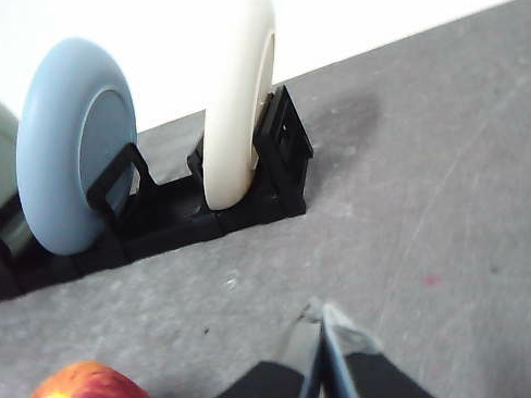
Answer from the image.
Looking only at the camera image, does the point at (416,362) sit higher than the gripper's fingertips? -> No.
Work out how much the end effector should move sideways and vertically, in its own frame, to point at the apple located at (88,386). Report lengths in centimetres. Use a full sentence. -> The alignment correction needed for the apple located at (88,386) in the gripper's own frame is 11.2 cm to the left and 8.8 cm down.
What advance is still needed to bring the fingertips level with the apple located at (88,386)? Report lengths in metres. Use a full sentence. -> Only counting the approach direction, the apple located at (88,386) is forward of the fingertip plane by 0.077 m.
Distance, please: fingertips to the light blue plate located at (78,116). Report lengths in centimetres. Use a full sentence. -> Distance from the claw tips to the light blue plate located at (78,116) is estimated at 34.8 cm.
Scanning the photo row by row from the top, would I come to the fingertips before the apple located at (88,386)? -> Yes.
